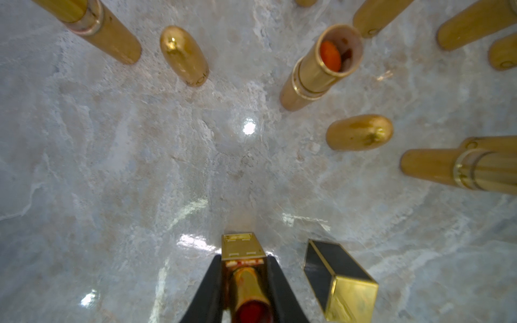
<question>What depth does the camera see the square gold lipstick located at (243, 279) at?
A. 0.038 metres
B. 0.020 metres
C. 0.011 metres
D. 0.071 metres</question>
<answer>D</answer>
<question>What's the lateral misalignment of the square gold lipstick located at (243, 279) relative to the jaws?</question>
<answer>left 0.002 metres</answer>
